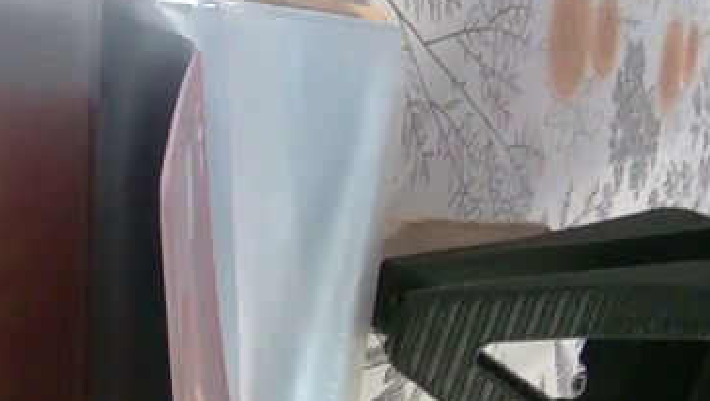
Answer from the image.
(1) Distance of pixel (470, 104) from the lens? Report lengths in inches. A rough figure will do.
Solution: 9 inches.
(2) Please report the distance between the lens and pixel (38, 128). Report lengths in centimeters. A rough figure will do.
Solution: 9 centimeters from the camera.
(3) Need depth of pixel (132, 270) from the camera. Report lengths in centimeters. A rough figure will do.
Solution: I'd estimate 11 centimeters.
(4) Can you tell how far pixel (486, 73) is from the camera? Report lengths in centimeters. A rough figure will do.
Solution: 23 centimeters from the camera.
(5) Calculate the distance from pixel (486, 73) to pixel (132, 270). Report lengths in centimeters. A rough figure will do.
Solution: Estimated: 14 centimeters.
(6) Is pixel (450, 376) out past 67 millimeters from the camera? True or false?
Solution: True
